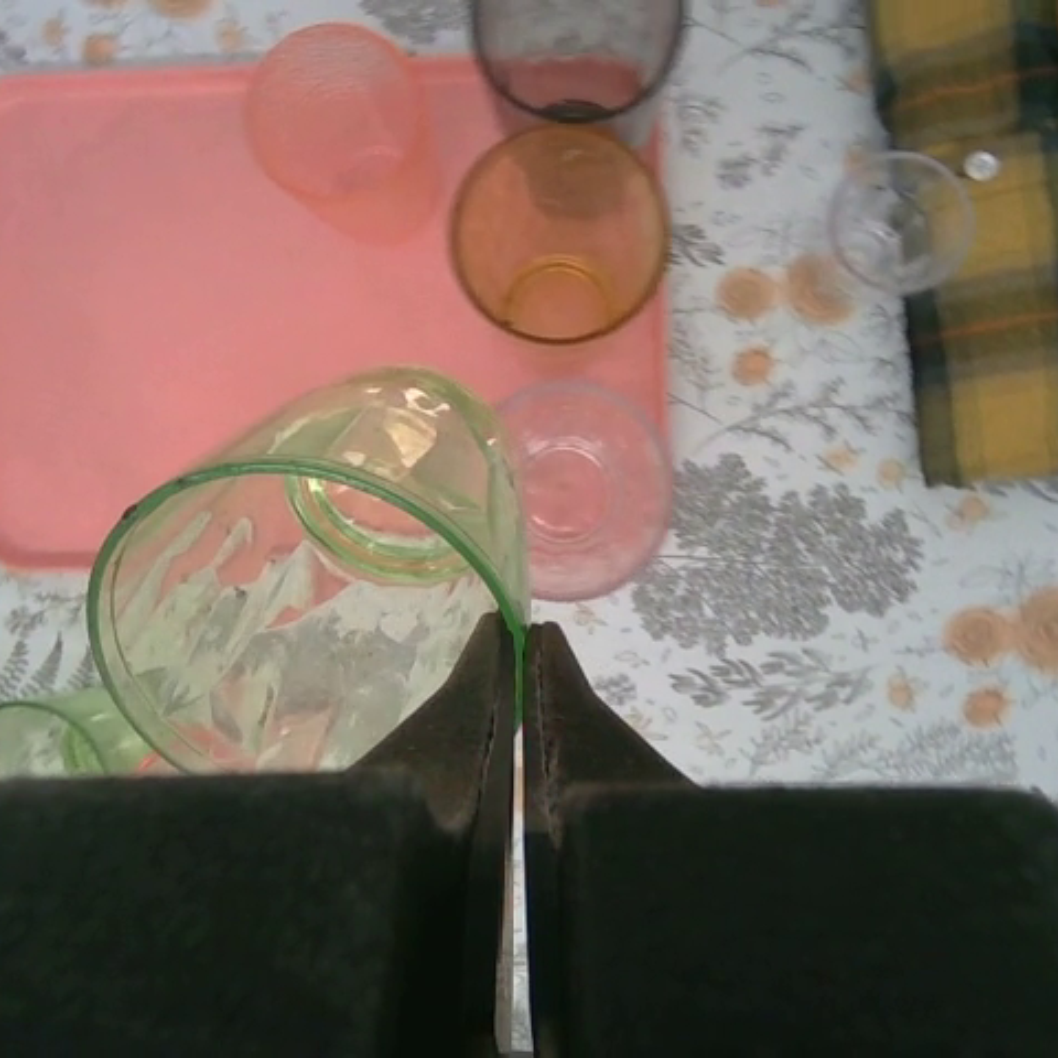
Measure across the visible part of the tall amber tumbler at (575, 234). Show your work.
Actual size ≈ 8.2 cm
Edge pixels: (452, 234), (666, 234)
Apparent size = 666 - 452 = 214 px
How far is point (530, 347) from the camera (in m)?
0.463
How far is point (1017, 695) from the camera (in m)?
0.460
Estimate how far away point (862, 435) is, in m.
0.461
